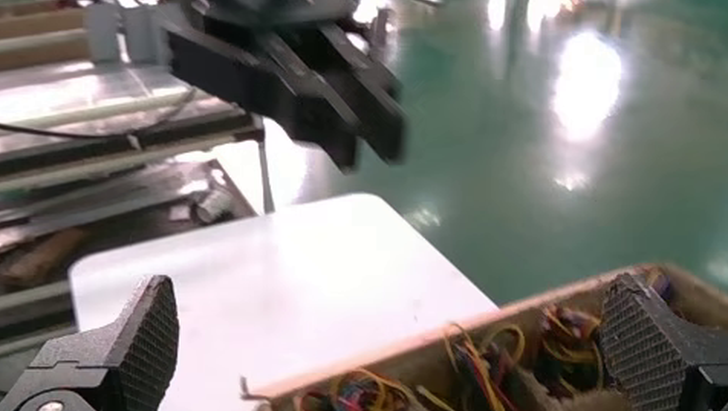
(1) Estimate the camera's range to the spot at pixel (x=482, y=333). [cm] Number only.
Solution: 55.0
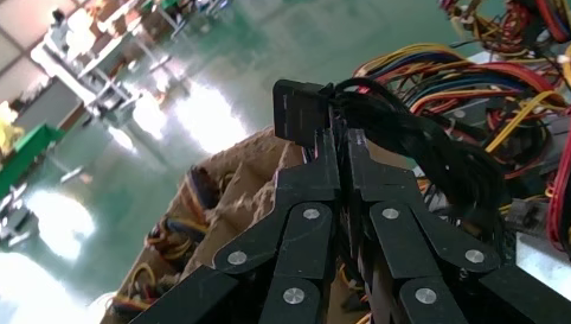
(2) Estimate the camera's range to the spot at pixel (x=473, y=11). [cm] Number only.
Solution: 44.8
